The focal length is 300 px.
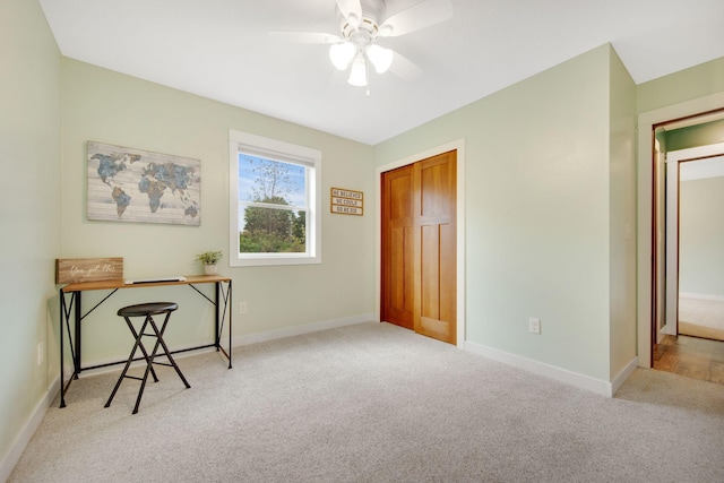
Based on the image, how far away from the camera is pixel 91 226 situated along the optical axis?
2.33 m

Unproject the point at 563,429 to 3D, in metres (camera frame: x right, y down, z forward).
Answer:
(1.15, 1.07, 1.68)

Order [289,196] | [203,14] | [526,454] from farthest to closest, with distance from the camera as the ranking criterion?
[289,196]
[203,14]
[526,454]

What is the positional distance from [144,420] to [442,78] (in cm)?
325

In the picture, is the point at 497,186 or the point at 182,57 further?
the point at 497,186

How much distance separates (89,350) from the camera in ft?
7.66

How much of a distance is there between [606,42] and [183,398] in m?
3.82

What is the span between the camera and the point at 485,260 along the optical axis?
111 inches

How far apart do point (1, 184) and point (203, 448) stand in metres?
1.54

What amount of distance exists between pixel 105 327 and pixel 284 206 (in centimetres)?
194

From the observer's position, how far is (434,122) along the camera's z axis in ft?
11.0

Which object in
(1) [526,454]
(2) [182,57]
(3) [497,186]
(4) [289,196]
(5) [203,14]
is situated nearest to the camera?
(1) [526,454]

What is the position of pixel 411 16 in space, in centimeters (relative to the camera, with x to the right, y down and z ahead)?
(26, -121, 159)

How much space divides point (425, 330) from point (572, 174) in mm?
2136

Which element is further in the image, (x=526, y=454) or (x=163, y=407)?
(x=163, y=407)

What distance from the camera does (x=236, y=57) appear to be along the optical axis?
7.39ft

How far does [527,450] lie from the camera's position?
4.93 ft

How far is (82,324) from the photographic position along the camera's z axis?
90.5 inches

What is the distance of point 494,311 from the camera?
2748 mm

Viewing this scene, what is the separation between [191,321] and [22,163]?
5.62ft

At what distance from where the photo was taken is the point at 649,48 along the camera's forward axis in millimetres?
2100

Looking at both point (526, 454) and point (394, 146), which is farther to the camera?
point (394, 146)

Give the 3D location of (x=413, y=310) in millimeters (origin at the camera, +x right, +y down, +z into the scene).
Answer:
(634, 850, 3641)
